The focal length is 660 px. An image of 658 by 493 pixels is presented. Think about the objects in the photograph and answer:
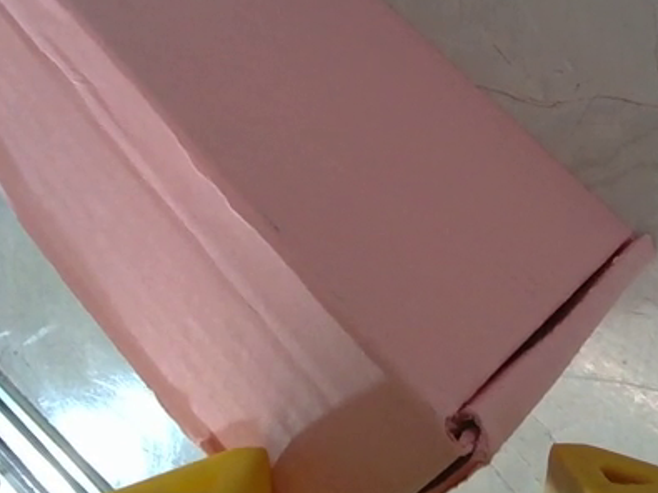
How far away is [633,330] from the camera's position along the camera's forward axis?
0.519 ft

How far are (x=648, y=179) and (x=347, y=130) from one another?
3.13 inches

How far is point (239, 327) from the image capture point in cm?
9.1

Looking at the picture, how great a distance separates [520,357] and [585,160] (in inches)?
3.24

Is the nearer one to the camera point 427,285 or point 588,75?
point 427,285

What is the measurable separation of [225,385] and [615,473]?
0.176 ft

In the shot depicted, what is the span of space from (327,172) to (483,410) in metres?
0.04

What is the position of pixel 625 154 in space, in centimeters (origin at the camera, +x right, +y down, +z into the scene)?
(7.1, -2.2, 14.9)

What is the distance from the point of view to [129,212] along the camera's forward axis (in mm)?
100

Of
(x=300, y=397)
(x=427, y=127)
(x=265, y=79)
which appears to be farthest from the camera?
(x=427, y=127)

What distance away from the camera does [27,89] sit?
107mm

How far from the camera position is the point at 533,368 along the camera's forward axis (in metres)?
0.09

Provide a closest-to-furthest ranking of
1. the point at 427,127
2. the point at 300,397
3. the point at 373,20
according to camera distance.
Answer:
1. the point at 300,397
2. the point at 427,127
3. the point at 373,20

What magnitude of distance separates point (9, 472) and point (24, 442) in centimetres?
3.7

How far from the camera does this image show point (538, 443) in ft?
0.60

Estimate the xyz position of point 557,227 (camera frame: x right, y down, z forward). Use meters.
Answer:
(0.047, -0.004, 0.130)

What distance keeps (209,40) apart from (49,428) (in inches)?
12.44

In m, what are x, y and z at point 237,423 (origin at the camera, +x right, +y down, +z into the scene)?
(-0.013, 0.026, 0.097)

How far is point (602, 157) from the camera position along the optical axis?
15.2 cm

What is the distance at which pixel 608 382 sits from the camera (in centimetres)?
16.6

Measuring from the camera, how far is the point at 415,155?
0.12m

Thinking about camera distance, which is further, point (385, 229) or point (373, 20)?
point (373, 20)

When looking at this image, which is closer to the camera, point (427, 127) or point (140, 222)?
point (140, 222)
